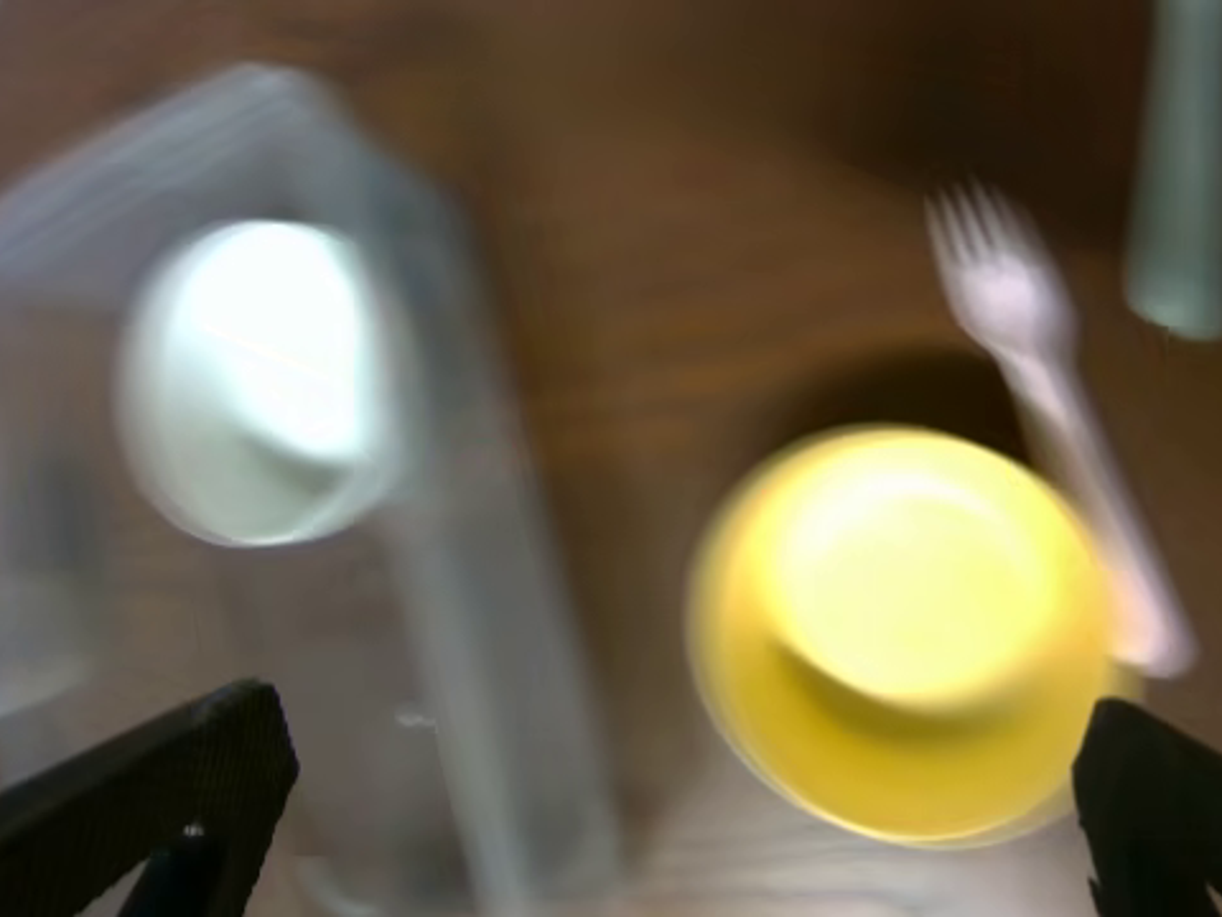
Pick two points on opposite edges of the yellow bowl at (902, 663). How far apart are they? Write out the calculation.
Real size ≈ 12.5 cm
Opposite edges: (819, 815), (987, 450)
Size in the image = √((987 - 819)² + (815 - 450)²) = 402 px
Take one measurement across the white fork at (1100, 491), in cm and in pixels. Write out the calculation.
Real size ≈ 16.8 cm
Opposite edges: (957, 193), (1185, 668)
Size in the image = √((1185 - 957)² + (668 - 193)²) = 527 px
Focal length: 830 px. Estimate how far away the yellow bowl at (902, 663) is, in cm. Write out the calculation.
Distance from the camera = focal length × real size / size in the image = 830 × 12.5 / 402 = 25.8 cm
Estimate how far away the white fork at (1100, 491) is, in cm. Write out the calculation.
Distance from the camera = focal length × real size / size in the image = 830 × 16.8 / 527 = 26.5 cm
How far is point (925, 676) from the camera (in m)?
0.273
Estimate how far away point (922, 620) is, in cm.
27.5
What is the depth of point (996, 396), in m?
0.272
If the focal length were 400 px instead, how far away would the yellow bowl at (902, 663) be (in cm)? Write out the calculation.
Distance from the camera = focal length × real size / size in the image = 400 × 12.5 / 402 = 12.4 cm
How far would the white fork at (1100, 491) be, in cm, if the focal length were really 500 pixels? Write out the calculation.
Distance from the camera = focal length × real size / size in the image = 500 × 16.8 / 527 = 15.9 cm
